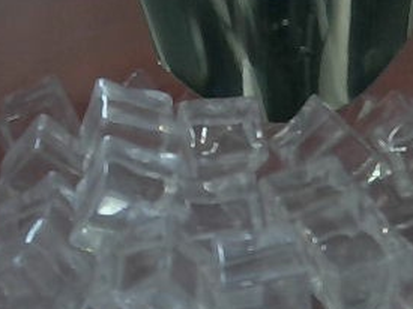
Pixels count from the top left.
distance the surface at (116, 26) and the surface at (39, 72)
~2.9 centimetres
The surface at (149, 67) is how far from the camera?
Close to 23.9 centimetres.
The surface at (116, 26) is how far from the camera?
Estimated at 23.3 centimetres.
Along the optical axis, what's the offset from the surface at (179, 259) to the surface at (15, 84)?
It's 7.8 centimetres deeper.
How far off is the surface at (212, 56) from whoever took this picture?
It's about 19.7 centimetres away.
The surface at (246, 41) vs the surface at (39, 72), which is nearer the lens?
The nearer one is the surface at (246, 41).
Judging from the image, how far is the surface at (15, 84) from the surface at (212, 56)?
That's roughly 6.9 centimetres.
